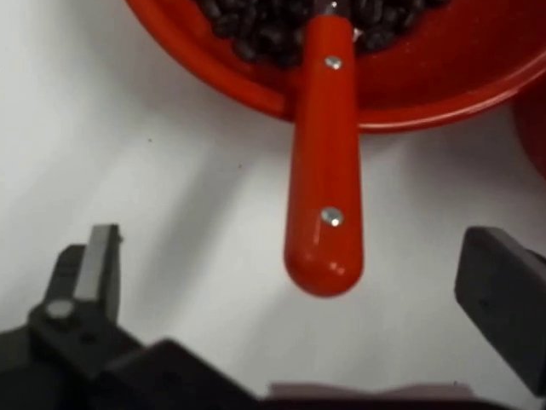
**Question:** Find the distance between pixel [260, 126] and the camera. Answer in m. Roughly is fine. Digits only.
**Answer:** 0.23

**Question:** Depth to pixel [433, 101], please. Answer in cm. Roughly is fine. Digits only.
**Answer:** 19

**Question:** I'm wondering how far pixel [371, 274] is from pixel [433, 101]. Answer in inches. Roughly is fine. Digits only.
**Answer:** 3

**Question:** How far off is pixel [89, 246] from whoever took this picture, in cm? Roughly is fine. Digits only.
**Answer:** 14

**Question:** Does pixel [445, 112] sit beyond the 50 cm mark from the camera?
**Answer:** No.

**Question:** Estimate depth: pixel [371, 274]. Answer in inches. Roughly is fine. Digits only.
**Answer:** 9

